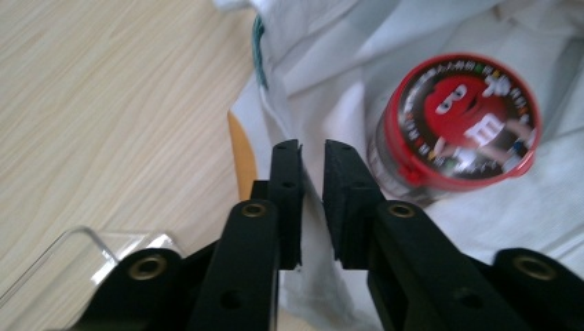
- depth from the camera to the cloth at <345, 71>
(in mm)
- about 188 millimeters
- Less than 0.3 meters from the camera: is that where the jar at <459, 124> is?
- yes
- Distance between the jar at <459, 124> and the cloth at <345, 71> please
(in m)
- about 0.081 meters
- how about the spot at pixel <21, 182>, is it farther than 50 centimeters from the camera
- no
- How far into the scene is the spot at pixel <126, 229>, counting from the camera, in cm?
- about 21.7 centimeters
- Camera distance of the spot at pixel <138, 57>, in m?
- about 0.248 meters
